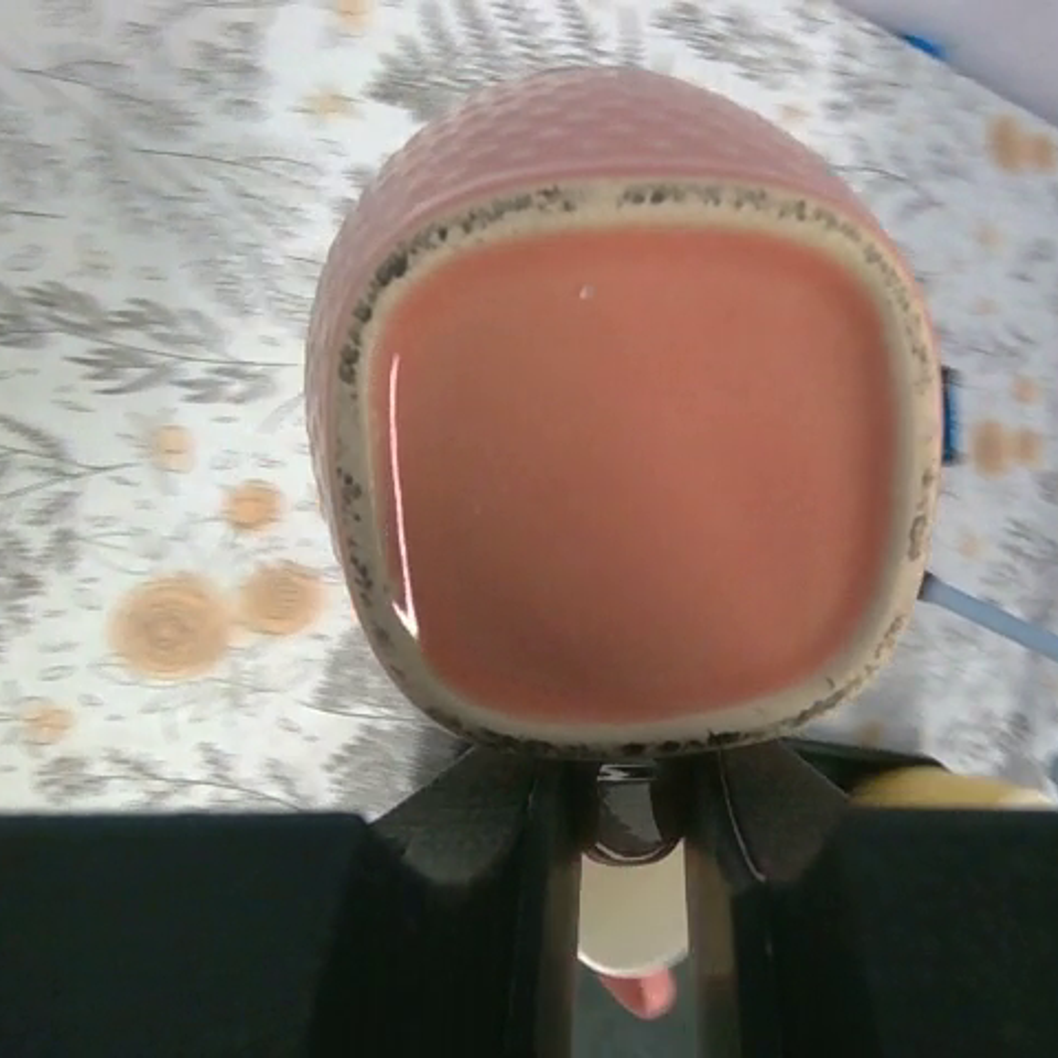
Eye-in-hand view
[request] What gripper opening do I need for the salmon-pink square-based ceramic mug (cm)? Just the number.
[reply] 5.2
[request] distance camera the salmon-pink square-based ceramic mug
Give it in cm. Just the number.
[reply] 7.5
